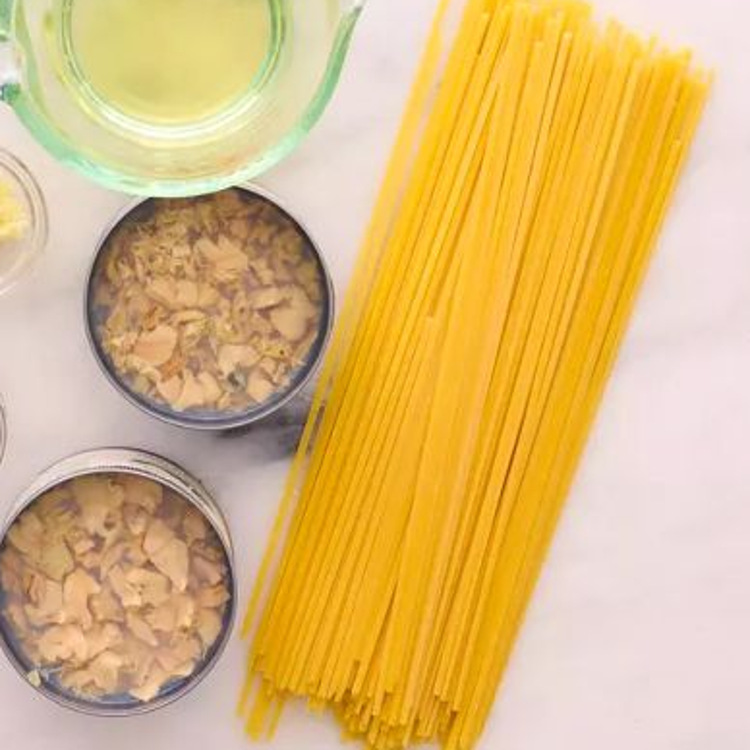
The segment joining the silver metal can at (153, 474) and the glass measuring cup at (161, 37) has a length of 0.141 m.
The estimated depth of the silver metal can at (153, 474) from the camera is 0.680 m.
